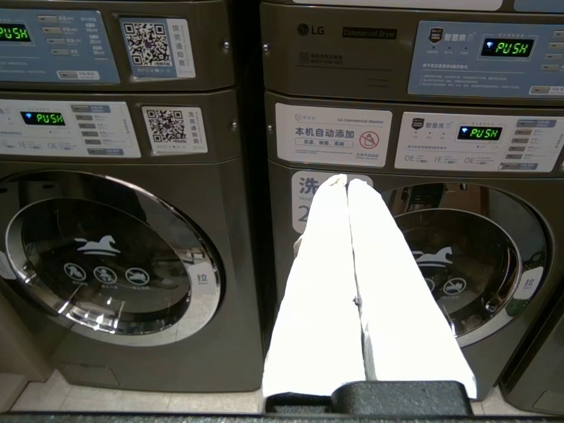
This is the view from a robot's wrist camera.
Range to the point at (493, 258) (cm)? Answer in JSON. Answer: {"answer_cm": 82.8}
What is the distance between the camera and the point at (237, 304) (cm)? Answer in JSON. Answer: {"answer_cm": 101.7}
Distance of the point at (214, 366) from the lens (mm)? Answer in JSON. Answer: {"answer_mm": 1197}
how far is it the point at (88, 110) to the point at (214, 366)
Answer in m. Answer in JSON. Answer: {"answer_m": 0.835}
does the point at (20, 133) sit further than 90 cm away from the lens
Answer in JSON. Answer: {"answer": false}
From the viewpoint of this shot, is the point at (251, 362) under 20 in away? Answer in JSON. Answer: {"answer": false}
